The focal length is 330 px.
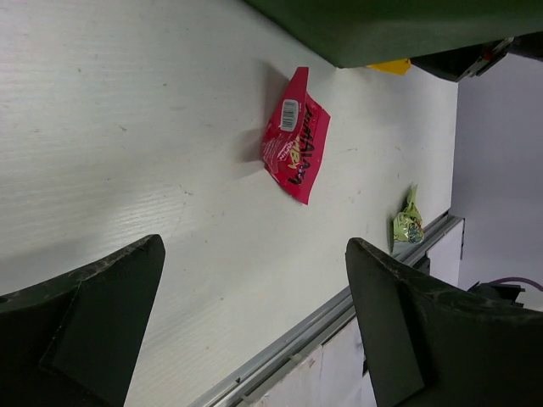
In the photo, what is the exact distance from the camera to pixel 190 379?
0.792 feet

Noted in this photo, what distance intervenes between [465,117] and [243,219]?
0.558 m

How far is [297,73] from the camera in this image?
0.238 metres

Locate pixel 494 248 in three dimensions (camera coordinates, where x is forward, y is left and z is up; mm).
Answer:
(651, -453, -82)

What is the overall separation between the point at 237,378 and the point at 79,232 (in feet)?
0.609

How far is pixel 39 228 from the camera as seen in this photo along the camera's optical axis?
0.161 meters

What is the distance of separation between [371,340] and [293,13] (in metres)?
0.206

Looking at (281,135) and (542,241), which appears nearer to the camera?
(281,135)

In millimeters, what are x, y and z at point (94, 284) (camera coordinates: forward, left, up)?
(92, 47, -22)

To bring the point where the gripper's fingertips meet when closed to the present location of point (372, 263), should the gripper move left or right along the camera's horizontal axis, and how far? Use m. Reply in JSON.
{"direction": "right", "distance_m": 0.042}

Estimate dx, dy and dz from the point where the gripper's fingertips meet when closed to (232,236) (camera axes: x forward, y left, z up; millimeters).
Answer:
(101, 19, -5)

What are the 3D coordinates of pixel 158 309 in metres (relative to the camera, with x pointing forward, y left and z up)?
(0.214, 0.069, -0.067)

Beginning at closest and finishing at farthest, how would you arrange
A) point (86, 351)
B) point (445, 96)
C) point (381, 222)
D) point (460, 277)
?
point (86, 351) < point (381, 222) < point (445, 96) < point (460, 277)

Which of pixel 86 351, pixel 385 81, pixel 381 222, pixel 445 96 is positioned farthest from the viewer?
pixel 445 96

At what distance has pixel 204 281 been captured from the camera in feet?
0.781

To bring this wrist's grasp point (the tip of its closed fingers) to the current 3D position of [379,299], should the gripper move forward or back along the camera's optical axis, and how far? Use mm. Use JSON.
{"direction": "back", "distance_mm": 44}

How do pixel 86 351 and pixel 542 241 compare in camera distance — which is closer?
pixel 86 351

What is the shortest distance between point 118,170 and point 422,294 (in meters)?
0.163

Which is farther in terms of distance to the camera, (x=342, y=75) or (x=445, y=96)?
(x=445, y=96)

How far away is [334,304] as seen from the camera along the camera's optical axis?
0.376 m

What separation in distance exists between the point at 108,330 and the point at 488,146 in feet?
2.285

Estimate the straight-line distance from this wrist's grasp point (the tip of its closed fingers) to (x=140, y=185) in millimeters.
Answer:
86

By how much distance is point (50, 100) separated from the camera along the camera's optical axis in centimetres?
15.6

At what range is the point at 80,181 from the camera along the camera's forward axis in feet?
0.560

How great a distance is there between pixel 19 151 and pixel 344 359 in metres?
0.385

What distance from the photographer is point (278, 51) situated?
10.09 inches

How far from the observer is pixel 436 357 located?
70 millimetres
